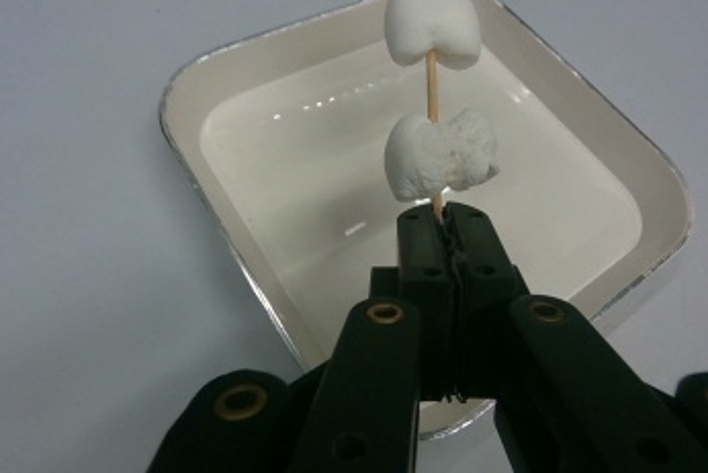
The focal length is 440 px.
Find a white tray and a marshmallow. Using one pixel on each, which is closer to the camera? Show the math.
White tray: pixel (283, 107), depth ≈ 17.3 cm
Marshmallow: pixel (440, 154), depth ≈ 8.7 cm
Compare the depths: 8.7 < 17.3
Answer: marshmallow
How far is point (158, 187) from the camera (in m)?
0.153
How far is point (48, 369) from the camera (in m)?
0.122
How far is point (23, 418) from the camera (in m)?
0.116
